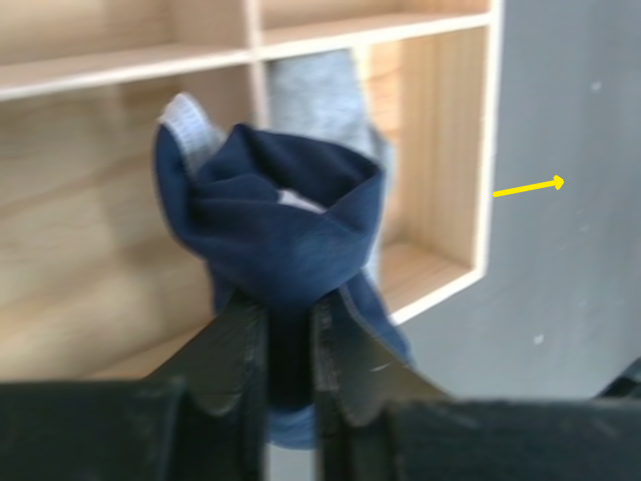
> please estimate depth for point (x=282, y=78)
6.6 in
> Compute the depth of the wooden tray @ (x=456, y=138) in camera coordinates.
9.7 in
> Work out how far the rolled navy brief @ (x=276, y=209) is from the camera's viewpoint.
4.6 in
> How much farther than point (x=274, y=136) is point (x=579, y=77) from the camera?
9.0 in
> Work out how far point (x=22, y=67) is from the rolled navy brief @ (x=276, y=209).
3.5 in
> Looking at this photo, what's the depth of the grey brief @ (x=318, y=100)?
7.0 in
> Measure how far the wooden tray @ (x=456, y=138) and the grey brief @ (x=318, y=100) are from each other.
3.5 in
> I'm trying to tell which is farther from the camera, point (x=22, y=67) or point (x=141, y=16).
point (x=141, y=16)
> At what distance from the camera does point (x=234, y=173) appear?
5.2 in
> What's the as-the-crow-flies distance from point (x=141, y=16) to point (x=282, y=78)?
2.0 in
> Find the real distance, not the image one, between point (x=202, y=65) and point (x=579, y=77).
11.8 in
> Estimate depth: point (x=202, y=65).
5.7 in
